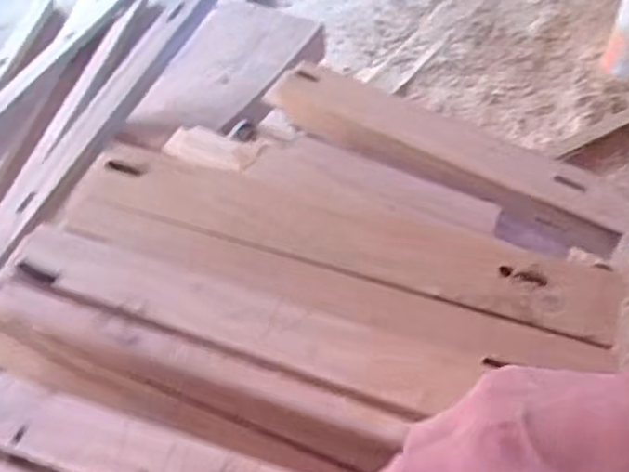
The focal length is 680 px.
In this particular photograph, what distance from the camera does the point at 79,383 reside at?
493mm

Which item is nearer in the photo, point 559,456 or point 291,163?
point 559,456

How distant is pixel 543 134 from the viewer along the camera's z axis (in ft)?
6.233

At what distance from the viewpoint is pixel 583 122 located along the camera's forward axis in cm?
188.8

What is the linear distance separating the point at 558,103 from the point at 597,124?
0.142m

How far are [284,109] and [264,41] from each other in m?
0.495

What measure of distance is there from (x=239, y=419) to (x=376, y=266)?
0.499ft

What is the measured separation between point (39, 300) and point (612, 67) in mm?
1982

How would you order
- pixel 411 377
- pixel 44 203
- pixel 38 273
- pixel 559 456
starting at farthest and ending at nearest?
pixel 44 203
pixel 38 273
pixel 411 377
pixel 559 456

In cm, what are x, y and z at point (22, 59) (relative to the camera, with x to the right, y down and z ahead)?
(-86.2, -52.1, 205.5)

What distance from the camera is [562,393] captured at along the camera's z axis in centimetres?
31.0

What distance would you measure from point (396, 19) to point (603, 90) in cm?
68.6

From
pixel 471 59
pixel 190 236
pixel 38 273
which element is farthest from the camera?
pixel 471 59

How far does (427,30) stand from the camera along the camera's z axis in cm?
214.9

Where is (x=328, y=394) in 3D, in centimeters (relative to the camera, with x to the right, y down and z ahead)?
(0.9, 9.6, 41.2)

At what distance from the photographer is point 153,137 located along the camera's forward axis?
3.807 ft

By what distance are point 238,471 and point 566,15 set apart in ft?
7.074

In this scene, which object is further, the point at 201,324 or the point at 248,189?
the point at 248,189

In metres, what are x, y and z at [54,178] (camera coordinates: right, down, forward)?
(-0.410, -0.090, 1.095)

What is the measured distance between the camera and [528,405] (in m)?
0.304

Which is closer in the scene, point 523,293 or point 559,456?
point 559,456

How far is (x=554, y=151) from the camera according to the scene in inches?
71.46

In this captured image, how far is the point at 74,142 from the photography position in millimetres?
1160
